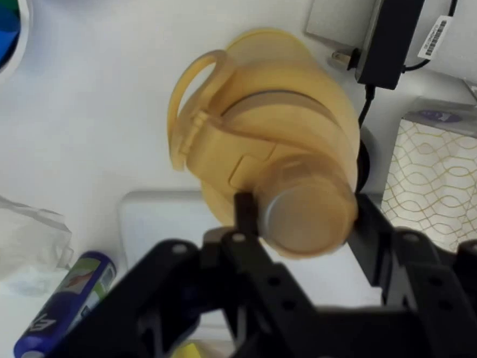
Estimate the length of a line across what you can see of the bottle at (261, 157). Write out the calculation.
Real span ~ 8.6 cm
Edge pixels: (207, 204), (342, 89)
Apparent span = sqrt((342 - 207)**2 + (204 - 89)**2) = 177 px
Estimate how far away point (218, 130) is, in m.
0.160
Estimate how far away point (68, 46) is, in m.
0.394
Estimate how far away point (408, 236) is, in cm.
12.6
